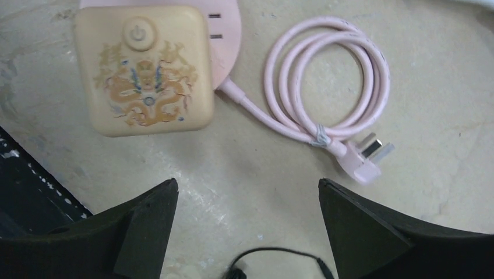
**Question:** If the metal prong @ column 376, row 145 were turned to face toward the beige cube plug, which way would it face in the image, right or left?
**Answer:** Left.

**Question:** In the picture, is moving to the beige cube plug from the centre a move towards or away from the right edge?
**Answer:** Away from.

**Question:** Seen from the wrist camera, if the arm fetches the metal prong and brings it back to the gripper's starting point, is the trip back a move to the left?
**Answer:** Yes.

